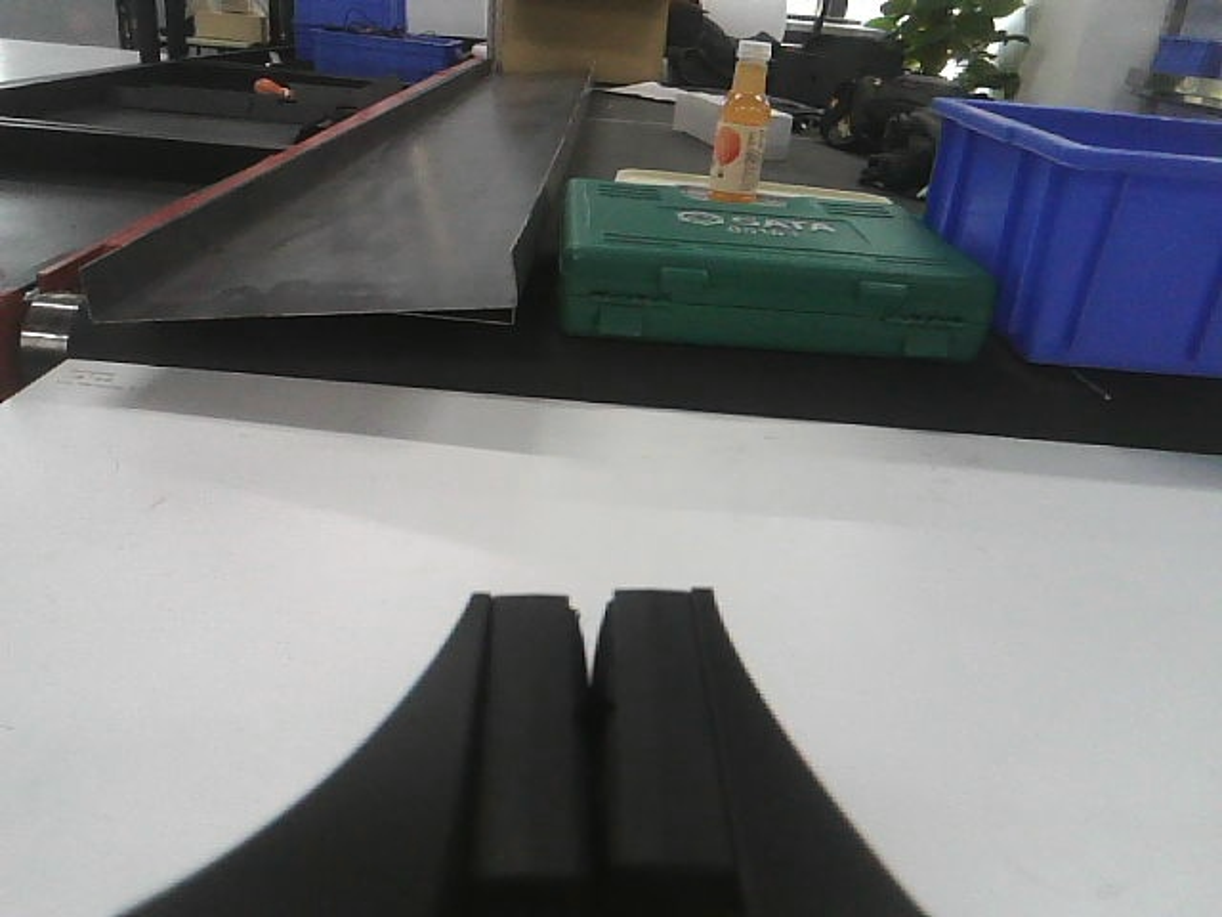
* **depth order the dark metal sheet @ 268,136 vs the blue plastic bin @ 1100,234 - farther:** dark metal sheet
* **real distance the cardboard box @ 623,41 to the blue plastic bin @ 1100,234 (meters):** 2.084
